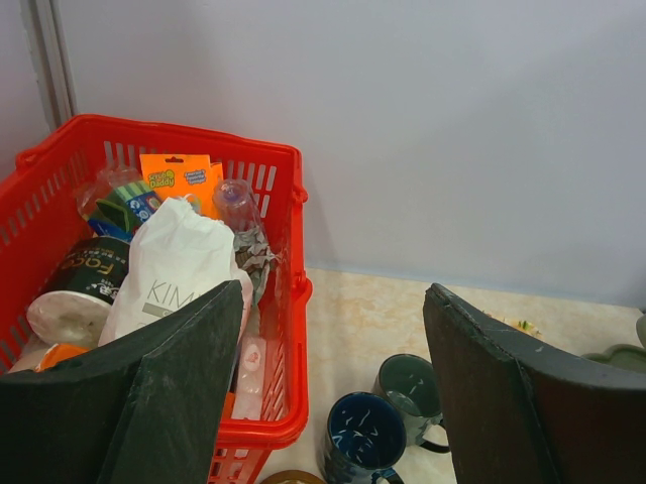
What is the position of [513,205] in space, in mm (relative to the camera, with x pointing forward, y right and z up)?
(708, 334, 68)

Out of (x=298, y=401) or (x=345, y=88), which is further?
(x=345, y=88)

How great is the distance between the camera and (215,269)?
0.38m

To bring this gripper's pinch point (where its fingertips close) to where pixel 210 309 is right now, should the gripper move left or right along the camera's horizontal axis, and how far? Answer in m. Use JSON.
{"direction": "left", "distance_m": 0.035}

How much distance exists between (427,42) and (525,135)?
225 millimetres

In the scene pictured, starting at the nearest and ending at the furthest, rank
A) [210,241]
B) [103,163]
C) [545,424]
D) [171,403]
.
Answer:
[545,424]
[171,403]
[210,241]
[103,163]

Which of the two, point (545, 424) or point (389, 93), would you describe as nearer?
point (545, 424)

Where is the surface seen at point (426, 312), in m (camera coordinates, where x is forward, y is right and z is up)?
(0.143, 0.036, -0.025)

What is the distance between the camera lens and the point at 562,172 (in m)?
0.67

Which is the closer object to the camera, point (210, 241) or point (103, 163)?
point (210, 241)

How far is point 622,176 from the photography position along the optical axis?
68.1cm

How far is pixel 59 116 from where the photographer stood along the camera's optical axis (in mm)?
554

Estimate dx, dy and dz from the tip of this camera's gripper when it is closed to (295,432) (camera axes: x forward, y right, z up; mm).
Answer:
(107, -22, -105)

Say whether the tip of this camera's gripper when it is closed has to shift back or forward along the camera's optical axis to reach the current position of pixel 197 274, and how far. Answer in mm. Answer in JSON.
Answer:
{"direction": "forward", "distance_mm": 218}

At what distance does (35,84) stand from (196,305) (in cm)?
57.3

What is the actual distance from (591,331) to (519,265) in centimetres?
18.8

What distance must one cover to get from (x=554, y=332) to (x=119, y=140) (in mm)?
821

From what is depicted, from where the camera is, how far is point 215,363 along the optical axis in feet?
0.39

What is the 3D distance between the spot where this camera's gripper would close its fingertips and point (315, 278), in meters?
0.59

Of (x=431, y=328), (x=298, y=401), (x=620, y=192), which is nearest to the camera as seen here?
(x=431, y=328)

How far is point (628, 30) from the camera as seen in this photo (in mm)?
541

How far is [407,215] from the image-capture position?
71.2cm

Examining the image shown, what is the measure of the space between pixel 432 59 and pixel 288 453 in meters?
0.55

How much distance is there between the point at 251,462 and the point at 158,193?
37.9 cm

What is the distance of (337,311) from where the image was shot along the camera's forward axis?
2.237 feet

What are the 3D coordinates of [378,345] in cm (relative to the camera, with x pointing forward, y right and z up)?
(64.0, 8.1, -16.7)

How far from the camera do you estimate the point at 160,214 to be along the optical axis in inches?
15.81
